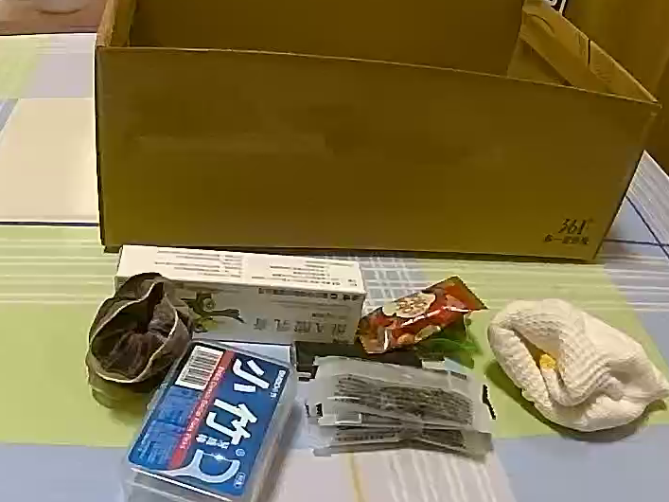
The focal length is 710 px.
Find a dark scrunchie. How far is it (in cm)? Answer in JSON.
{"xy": [133, 340], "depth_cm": 31.3}
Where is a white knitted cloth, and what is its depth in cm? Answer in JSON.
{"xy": [572, 363], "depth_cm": 33.0}
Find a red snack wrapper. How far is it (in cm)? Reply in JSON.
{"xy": [416, 310], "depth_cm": 37.1}
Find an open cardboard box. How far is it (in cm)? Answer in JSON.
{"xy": [349, 170], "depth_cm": 39.0}
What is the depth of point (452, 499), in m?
0.318
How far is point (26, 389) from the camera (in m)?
0.333
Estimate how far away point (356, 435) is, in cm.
33.1
